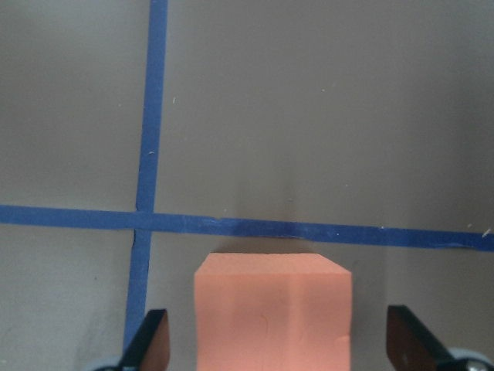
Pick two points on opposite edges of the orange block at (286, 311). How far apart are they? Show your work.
Physical span: about 5.7 cm
Edges: (196, 311), (350, 311)
Apparent span = 350 - 196 = 154 px
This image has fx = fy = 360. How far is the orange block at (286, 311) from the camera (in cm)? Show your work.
Distance from the camera = focal length * physical span / apparent span = 360 * 5.7 / 154 = 13.3 cm
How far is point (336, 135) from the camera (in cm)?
19.6
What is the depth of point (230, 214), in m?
0.193
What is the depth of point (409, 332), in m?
0.124
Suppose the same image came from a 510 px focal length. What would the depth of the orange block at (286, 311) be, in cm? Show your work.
Distance from the camera = focal length * physical span / apparent span = 510 * 5.7 / 154 = 18.9 cm
